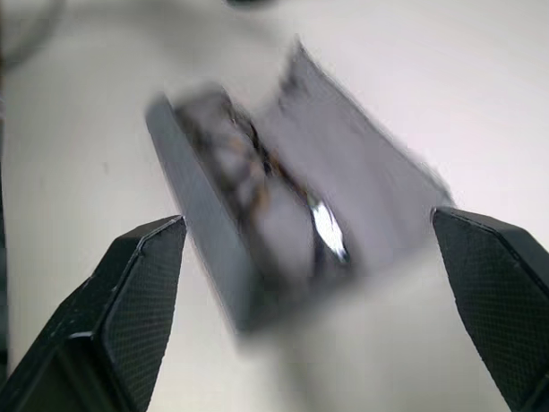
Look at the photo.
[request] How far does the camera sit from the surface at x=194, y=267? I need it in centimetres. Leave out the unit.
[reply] 18.7
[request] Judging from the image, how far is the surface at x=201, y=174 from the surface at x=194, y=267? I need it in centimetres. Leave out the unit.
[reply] 4.9
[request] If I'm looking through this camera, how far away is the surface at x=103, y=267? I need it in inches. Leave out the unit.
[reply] 2.6
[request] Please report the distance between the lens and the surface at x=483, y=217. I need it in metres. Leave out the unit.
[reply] 0.085
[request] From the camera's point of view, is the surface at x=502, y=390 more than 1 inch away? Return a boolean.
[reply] true
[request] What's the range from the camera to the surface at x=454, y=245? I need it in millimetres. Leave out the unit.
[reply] 91
